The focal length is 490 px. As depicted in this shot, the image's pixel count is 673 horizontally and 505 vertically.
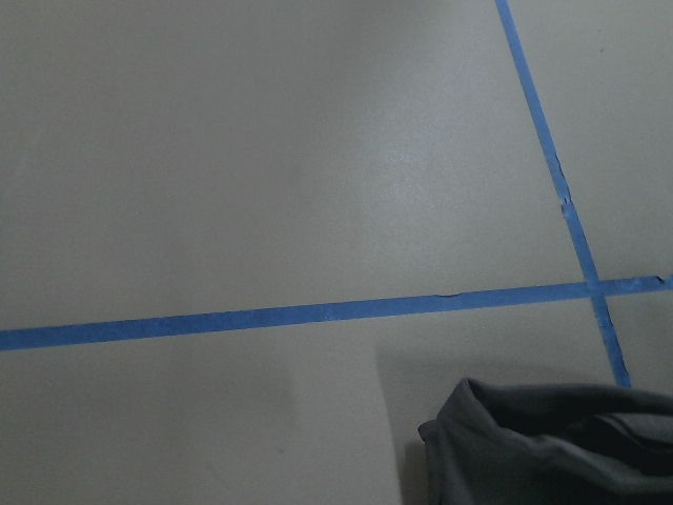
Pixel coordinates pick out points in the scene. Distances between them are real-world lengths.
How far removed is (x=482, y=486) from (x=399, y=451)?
0.04 meters

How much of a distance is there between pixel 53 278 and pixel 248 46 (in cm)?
18.9

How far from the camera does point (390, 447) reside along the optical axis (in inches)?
9.88

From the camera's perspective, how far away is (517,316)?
0.29 meters

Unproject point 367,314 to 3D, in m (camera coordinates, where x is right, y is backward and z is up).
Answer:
(0.017, -0.273, -0.033)

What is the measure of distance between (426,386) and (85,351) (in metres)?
0.18

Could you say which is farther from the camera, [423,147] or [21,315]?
[423,147]

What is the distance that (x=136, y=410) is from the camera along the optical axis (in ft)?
0.78

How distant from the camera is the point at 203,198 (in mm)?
283

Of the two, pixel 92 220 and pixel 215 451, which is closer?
pixel 215 451

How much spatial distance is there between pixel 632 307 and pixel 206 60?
12.25 inches

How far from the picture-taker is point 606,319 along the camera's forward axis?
0.30 metres

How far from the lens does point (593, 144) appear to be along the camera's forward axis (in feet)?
1.12

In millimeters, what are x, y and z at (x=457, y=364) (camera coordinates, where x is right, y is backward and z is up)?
(67, -272, -61)

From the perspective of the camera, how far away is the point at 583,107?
1.157ft

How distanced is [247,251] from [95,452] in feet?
0.40

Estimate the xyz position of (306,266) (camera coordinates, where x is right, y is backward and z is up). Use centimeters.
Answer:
(-1.7, -27.8, -0.6)

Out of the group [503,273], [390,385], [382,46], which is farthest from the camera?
[382,46]

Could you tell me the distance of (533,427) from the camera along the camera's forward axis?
0.874 ft

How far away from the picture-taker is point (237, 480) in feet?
0.77

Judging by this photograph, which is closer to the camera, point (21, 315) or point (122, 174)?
point (21, 315)

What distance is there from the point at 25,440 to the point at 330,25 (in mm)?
307

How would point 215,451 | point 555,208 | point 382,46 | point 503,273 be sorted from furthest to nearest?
1. point 382,46
2. point 555,208
3. point 503,273
4. point 215,451
